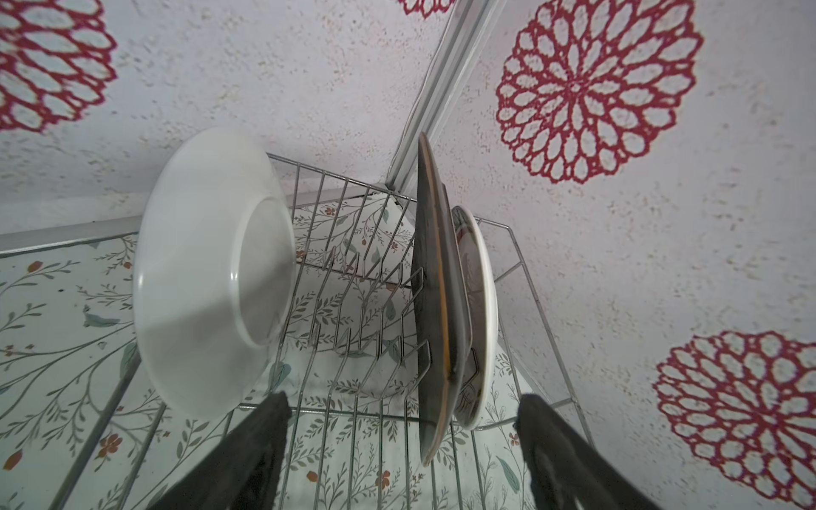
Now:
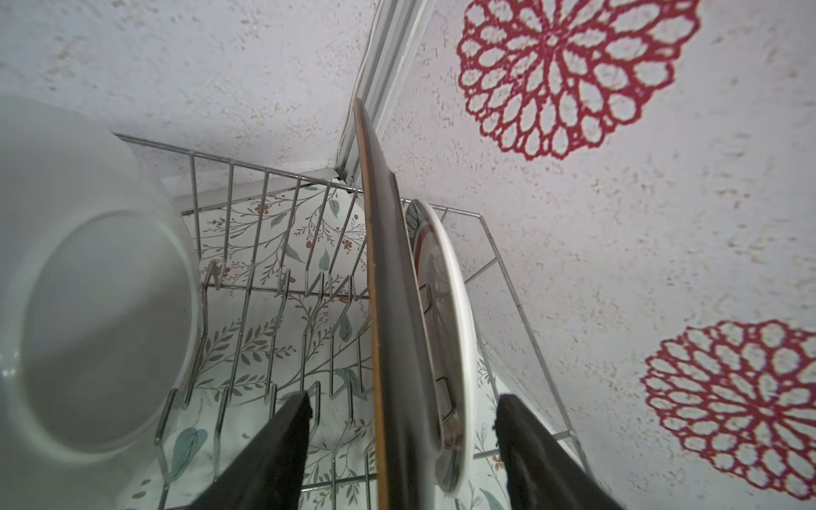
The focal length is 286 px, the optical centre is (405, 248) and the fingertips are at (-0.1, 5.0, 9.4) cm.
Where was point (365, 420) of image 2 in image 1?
[404, 382]
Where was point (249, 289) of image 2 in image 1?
[323, 269]
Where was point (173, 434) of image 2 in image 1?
[270, 363]
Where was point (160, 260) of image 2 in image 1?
[278, 238]
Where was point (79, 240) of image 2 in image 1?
[256, 212]
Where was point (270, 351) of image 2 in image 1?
[336, 318]
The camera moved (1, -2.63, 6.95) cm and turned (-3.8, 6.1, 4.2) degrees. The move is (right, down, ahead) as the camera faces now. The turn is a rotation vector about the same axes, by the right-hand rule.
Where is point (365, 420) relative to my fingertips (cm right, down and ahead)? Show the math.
Same point in image 1: (404, 382)
Lens distortion: small
Without the rotation = (404, 382) rotated by (3.8, -6.1, -4.2) degrees = (383, 361)
Parallax in y = 361 − 420 = -59 px
Pixels from centre = 361 − 248 = 113 px
Depth = (focal length × move down − pixels from centre × move ahead) ÷ parallax = (286 × (-2.63) − 113 × 6.95) ÷ (-59) = (-752.18 − 785.35) ÷ (-59) = -1537.53 ÷ (-59) = 26.1 cm
Right of the camera ≈ -3.6 cm
Down from the camera ≈ 14.7 cm
Offset = (right, down, depth) − fingertips = (-3.6, 14.7, 26.1) − (-0.1, 5.0, 9.4) = (-3.5, 9.7, 16.7) cm
Would closing now pinch that exact spot? no
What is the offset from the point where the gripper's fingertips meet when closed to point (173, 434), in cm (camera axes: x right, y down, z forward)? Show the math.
Same point in image 1: (270, 363)
Lens distortion: small
Without the rotation = (270, 363) rotated by (3.8, -6.1, -4.2) degrees = (243, 358)
Parallax in y = 358 − 434 = -76 px
Pixels from centre = 358 − 248 = 110 px
Depth = (focal length × move down − pixels from centre × move ahead) ÷ parallax = (286 × (-2.63) − 110 × 6.95) ÷ (-76) = (-752.18 − 764.5) ÷ (-76) = -1516.68 ÷ (-76) = 20.0 cm
Right of the camera ≈ -16.3 cm
Down from the camera ≈ 12.3 cm
Offset = (right, down, depth) − fingertips = (-16.3, 12.3, 20.0) − (-0.1, 5.0, 9.4) = (-16.2, 7.3, 10.6) cm
Would closing now pinch that exact spot? no
